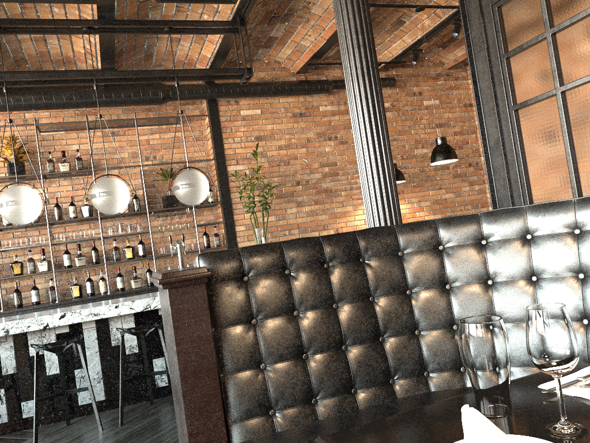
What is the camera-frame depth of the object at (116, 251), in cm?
629.9
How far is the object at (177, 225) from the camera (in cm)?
664.2
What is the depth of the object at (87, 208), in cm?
622.9
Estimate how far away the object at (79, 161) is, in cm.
624.4
